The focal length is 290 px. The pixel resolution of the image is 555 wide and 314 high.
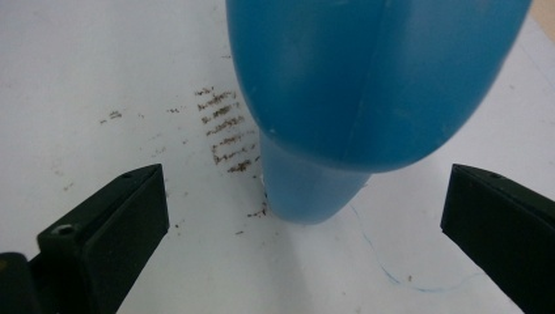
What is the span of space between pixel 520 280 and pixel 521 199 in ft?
0.065

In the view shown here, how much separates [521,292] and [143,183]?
0.102 m

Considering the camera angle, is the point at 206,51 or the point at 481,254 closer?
the point at 481,254

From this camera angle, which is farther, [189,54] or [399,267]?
[189,54]

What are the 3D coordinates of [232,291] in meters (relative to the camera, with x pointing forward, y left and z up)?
(0.172, 0.027, -0.082)

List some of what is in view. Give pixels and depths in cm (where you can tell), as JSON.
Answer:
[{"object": "bottle", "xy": [367, 85]}, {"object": "white sheet", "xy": [97, 64], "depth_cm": 22.4}]

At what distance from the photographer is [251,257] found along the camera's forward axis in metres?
0.178

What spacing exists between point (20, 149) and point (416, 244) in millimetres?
280

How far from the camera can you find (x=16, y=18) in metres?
0.239

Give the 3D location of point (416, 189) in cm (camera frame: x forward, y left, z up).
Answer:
(19.0, -9.4, -2.2)

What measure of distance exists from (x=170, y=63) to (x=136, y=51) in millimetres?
31

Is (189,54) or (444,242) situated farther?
(189,54)

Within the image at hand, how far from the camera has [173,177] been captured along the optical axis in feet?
0.640

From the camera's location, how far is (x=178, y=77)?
21.9cm

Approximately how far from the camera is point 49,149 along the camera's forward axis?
0.203m

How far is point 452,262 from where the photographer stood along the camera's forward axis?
17.5 centimetres

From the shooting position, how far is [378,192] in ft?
0.622

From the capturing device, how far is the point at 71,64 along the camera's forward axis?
22.5 cm
